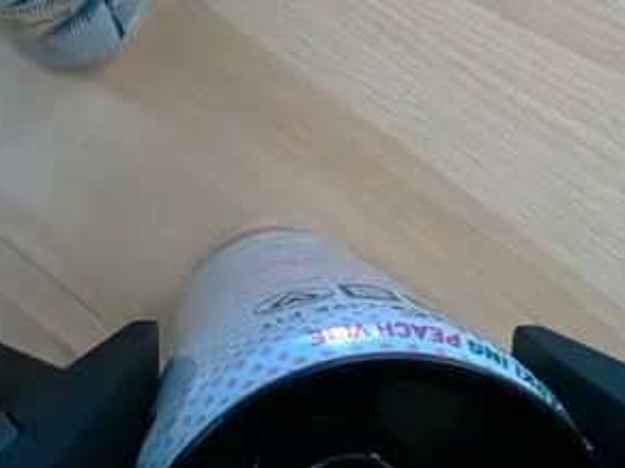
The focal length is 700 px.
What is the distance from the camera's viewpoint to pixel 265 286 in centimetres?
10.7

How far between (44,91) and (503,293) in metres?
0.171

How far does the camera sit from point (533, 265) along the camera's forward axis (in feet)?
0.760

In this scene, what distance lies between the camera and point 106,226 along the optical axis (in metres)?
0.235

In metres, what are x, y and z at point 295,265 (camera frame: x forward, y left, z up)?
(0.124, 0.003, -0.006)

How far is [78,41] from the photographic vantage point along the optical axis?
218 mm

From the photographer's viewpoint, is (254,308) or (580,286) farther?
(580,286)

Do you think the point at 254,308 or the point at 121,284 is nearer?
the point at 254,308

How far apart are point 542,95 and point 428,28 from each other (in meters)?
0.045

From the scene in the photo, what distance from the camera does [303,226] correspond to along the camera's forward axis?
0.234 m

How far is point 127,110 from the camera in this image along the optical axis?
23.8 cm

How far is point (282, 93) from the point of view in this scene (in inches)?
9.40

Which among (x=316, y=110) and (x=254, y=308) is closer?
(x=254, y=308)

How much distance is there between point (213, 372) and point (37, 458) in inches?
0.83

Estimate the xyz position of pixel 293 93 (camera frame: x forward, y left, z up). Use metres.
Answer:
(0.239, 0.007, 0.048)

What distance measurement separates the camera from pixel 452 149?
0.775 ft

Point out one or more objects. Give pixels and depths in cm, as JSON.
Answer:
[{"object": "can", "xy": [321, 301], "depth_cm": 8.7}, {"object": "shelf", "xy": [492, 84], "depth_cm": 23.8}]

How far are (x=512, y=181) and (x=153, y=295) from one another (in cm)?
12.6
